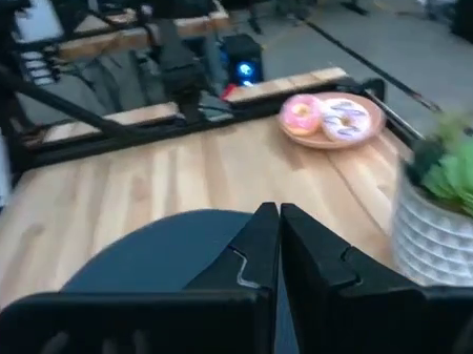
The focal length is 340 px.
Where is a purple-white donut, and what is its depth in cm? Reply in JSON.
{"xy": [345, 123], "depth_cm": 61.2}
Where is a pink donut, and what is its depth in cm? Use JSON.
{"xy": [301, 108], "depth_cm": 66.0}
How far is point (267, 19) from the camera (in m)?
4.617
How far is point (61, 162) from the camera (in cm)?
71.6
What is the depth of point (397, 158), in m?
0.578
